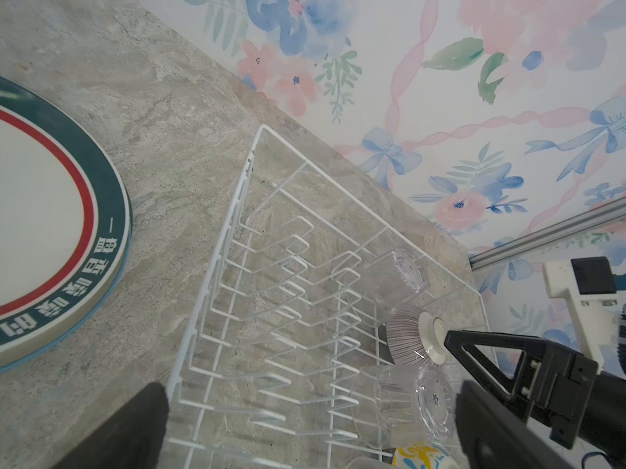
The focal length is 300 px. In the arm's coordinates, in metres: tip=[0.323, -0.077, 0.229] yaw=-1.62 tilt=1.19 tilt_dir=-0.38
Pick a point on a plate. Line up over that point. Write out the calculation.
Plate: pixel (13, 203)
Spot straight below the gripper: (130, 430)
Gap right in the image ≈ -0.128 m
Gap up in the image ≈ 0.131 m
Image right, in the arm's axes = (cos(yaw), sin(yaw)) = (cos(-1.62), sin(-1.62)) = (-0.049, -0.999)
Image up, in the arm's axes = (-sin(yaw), cos(yaw)) = (0.999, -0.049)
Move = gap right · image right + gap up · image up = -0.128 · (-0.049, -0.999) + 0.131 · (0.999, -0.049) = (0.137, 0.121) m
Target = tip + move = (0.323, -0.077) + (0.137, 0.121) = (0.460, 0.044) m
Distance to move = √(0.137² + 0.121²) = 0.183 m
Lined up already (within 0.02 m)? 0.183 ≥ 0.02, so no
